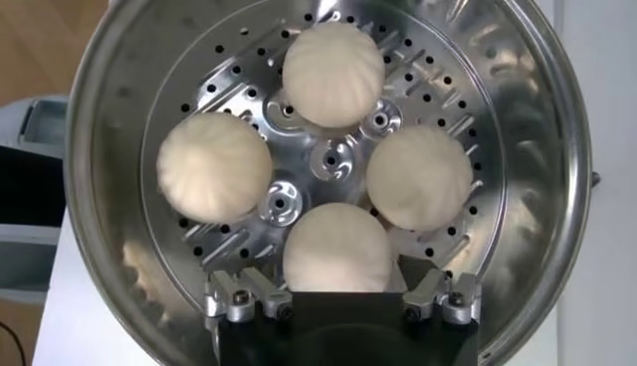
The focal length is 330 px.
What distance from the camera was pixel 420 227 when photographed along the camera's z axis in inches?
8.72

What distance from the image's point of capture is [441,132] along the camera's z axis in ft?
0.73

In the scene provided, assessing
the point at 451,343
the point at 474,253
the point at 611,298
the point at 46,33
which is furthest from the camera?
the point at 46,33

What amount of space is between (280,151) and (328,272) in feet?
0.32

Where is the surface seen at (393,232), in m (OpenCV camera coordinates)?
(0.054, 0.036, 0.249)

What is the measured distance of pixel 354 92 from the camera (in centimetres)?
22.2

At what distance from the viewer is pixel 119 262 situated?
0.18 m

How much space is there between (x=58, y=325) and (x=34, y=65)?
3.984ft

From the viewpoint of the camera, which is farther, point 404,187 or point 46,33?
point 46,33

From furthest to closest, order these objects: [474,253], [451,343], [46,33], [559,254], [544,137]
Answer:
1. [46,33]
2. [474,253]
3. [544,137]
4. [559,254]
5. [451,343]

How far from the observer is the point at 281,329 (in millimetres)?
135

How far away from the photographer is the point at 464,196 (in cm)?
21.5

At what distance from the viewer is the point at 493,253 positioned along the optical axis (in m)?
0.24

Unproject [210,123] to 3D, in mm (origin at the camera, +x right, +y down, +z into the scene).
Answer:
(-71, -39, 207)

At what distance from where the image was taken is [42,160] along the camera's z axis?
0.75 m

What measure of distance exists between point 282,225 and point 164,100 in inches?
5.13

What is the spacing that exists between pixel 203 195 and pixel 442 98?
0.20 metres

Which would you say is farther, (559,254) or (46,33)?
(46,33)

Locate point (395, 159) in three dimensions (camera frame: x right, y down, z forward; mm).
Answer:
(48, -16, 215)

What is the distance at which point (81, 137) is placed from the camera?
177 millimetres

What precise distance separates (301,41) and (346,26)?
0.111ft

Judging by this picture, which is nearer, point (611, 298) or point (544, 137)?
point (544, 137)

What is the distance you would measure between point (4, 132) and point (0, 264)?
35.1cm
